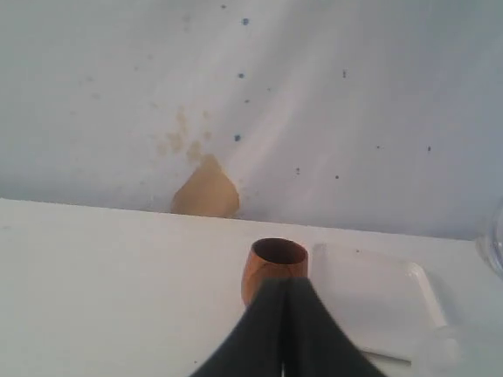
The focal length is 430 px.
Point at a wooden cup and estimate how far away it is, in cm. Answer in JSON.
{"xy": [265, 259], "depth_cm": 43.9}
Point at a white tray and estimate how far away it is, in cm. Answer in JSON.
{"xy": [379, 296], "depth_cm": 48.8}
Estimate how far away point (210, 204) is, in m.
0.643
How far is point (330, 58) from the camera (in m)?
0.585
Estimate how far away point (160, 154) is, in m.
0.609
